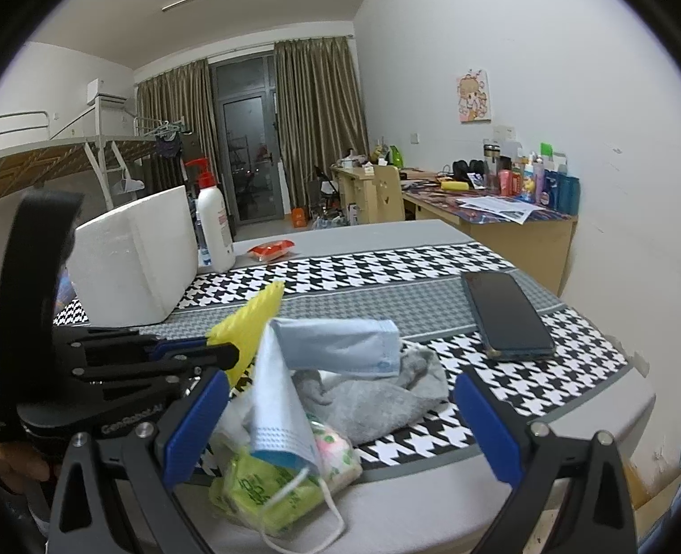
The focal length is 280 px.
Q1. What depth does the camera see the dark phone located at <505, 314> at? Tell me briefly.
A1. Around 24.6 cm.

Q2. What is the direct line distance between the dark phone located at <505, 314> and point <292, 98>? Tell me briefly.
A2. It comes to 392.4 cm.

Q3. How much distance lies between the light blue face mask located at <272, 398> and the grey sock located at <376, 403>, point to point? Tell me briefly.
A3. My estimate is 7.8 cm.

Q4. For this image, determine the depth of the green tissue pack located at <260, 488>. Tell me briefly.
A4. The green tissue pack located at <260, 488> sits about 10.3 cm away.

